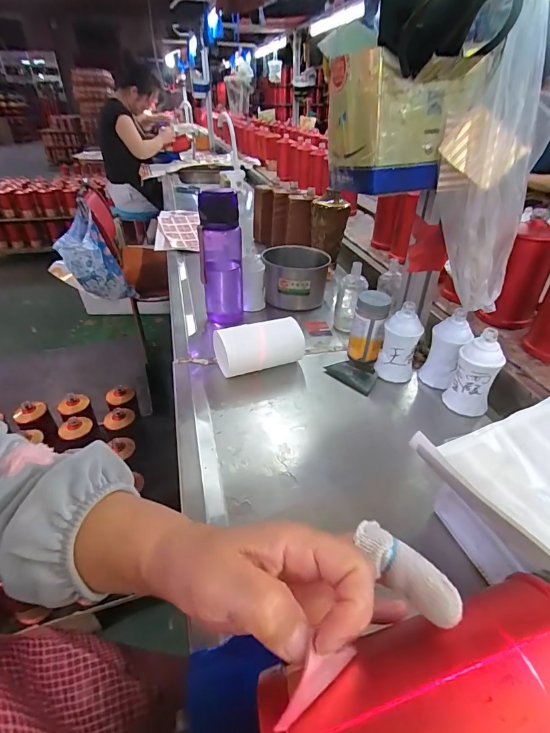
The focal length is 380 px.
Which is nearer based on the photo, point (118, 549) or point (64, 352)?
point (118, 549)

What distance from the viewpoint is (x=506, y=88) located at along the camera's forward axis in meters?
0.39

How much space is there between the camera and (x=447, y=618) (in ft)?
0.59

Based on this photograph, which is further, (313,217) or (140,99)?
(140,99)

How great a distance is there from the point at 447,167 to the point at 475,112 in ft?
0.19

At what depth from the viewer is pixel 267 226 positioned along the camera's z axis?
3.540ft

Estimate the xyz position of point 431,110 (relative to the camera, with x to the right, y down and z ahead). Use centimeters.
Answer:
(16.8, -27.4, 41.0)

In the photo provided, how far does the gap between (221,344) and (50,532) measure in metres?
0.37

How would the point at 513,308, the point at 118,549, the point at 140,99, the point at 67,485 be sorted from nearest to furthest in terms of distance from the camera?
1. the point at 118,549
2. the point at 67,485
3. the point at 513,308
4. the point at 140,99

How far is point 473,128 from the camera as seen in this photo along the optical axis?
42.1 centimetres

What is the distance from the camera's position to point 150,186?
2271 mm

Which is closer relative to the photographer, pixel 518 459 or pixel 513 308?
pixel 518 459

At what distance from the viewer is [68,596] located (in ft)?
0.82

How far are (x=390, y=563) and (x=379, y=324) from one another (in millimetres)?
437

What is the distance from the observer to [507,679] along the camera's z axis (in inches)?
6.52

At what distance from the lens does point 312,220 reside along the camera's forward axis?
3.101 feet

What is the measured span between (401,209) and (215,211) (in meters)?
0.57

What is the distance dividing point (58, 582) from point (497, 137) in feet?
1.84

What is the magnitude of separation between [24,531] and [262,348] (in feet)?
1.26

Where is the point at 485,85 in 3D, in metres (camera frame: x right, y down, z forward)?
(0.227, -0.303, 0.412)

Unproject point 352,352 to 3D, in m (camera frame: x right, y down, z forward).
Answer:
(0.129, -0.024, 0.628)

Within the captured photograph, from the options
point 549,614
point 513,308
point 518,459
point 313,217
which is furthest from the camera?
point 313,217

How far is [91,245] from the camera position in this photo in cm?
124.7
